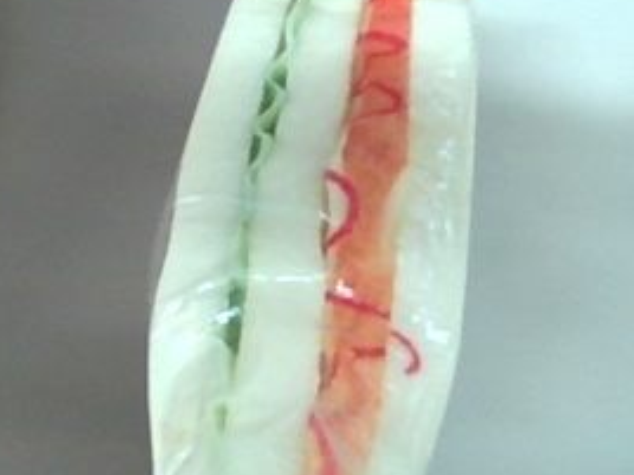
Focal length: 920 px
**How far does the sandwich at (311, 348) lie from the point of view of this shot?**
around 12.9 cm

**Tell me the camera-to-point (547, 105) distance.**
around 27.7 cm

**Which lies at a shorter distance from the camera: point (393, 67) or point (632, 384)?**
point (393, 67)

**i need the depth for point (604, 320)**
around 29.6 cm

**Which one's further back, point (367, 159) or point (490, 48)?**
point (490, 48)

